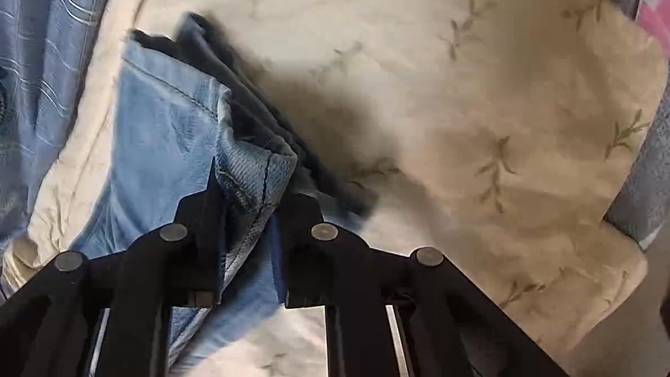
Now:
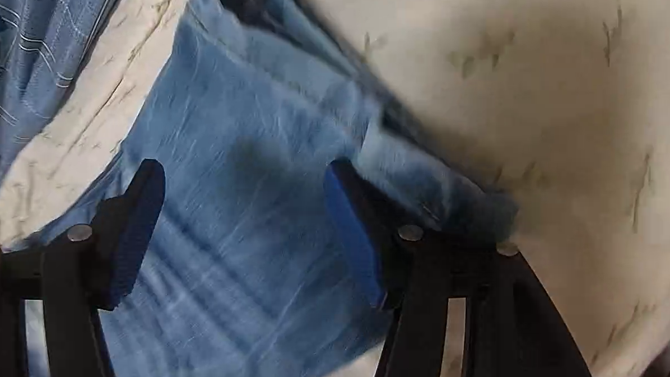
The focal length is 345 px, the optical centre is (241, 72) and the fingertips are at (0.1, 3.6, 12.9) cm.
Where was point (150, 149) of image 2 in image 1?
[122, 168]
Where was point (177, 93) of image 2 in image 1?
[126, 124]
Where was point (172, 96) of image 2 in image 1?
[123, 126]
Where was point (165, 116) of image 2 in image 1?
[124, 142]
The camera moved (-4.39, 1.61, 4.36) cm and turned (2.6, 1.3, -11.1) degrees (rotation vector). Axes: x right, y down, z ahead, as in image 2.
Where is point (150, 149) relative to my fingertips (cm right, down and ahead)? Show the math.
Same point in image 1: (122, 168)
Lens distortion: too large to triangulate
Depth by eye ~ 17.3 cm
Right of the camera ~ -4.7 cm
Down from the camera ~ 4.0 cm
From the fingertips = (right, down, depth) - fingertips = (-4.7, 4.0, 17.3) - (0.1, 3.6, 12.9) = (-4.8, 0.4, 4.4) cm
Would closing now pinch that exact spot? no
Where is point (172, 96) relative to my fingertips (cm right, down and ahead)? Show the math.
Same point in image 1: (123, 126)
Lens distortion: too large to triangulate
Depth by eye ~ 16.8 cm
Right of the camera = (x - centre x) * depth / focal length = (172 - 241) * 16.8 / 345 = -3.4 cm
Down from the camera = (y - centre y) * depth / focal length = (96 - 72) * 16.8 / 345 = 1.2 cm
From the fingertips = (right, down, depth) - fingertips = (-3.4, 1.2, 16.8) - (0.1, 3.6, 12.9) = (-3.5, -2.4, 3.9) cm
Would closing now pinch that exact spot? no
